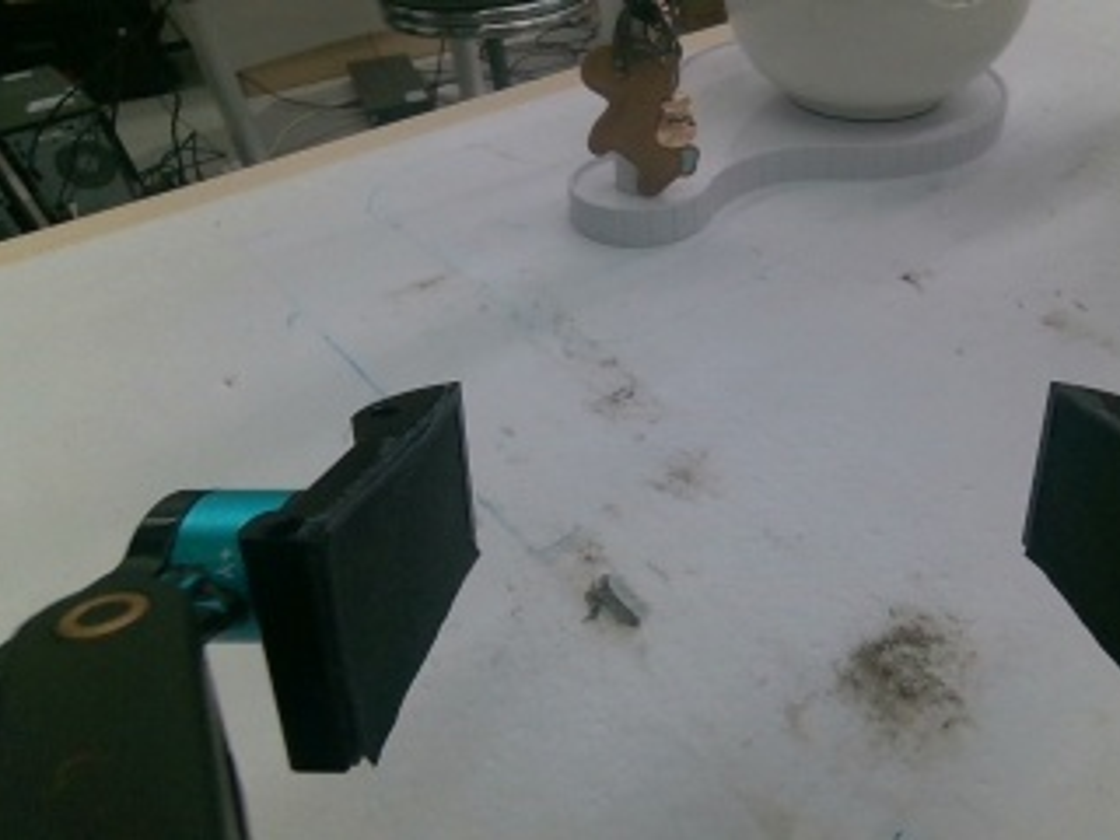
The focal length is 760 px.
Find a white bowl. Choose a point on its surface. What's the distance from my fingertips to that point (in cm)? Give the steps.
Where the fingertips would meet: at (751, 463), depth ≈ 11.2 cm
White bowl: at (866, 61), depth ≈ 30.8 cm
Ahead = object depth − fingertip depth = 30.8 − 11.2 = 19.6 cm
Right of the fingertips ≈ 6.6 cm
Down from the fingertips ≈ -15.3 cm
Straight-line distance = √(ahead² + right² + down²) = √(19.6² + 6.6² + (-15.3)²) = 25.7 cm
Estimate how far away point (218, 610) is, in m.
0.073
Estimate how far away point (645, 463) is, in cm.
20.6
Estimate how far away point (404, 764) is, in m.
0.145
